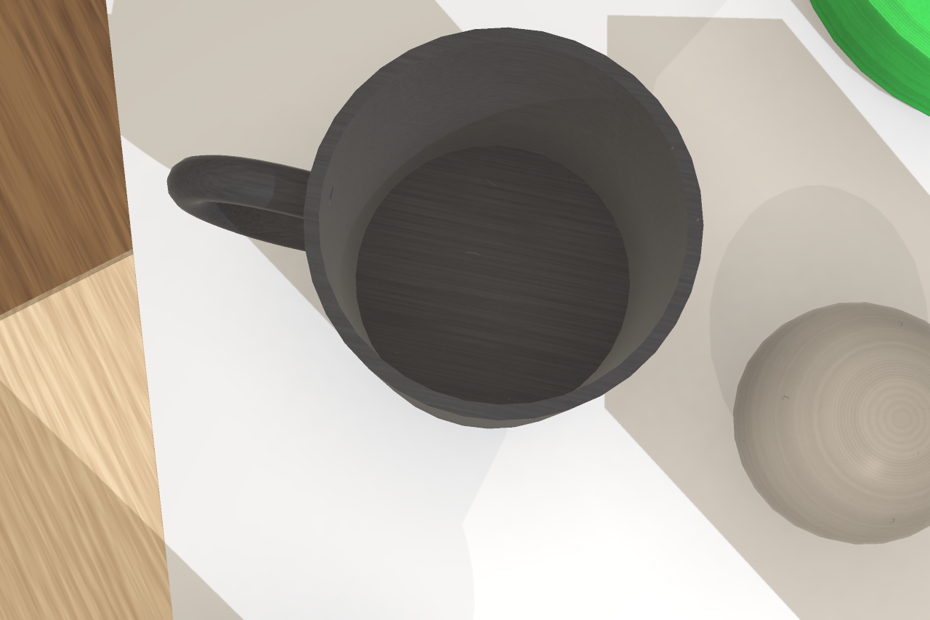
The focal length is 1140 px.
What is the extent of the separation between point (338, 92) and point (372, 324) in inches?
2.55

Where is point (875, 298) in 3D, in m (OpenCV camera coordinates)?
(0.109, -0.003, 0.302)

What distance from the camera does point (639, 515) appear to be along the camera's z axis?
0.294 metres

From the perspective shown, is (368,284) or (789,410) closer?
(789,410)

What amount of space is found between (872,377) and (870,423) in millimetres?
10

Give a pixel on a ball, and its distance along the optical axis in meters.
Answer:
(840, 422), 0.244 meters

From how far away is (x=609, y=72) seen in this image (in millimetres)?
225

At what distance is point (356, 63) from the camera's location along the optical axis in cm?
30.9

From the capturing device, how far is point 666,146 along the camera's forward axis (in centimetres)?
22.5

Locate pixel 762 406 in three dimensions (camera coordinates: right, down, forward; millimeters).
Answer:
(67, 22, 257)

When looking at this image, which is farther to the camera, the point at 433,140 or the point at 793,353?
the point at 433,140

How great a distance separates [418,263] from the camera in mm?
298

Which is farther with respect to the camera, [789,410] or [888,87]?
[888,87]

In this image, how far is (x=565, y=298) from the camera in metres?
0.297

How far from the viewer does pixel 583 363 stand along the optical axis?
295mm

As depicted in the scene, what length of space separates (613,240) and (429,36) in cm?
7.5

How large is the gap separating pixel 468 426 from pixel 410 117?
0.281 feet

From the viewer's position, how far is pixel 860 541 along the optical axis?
0.847 ft
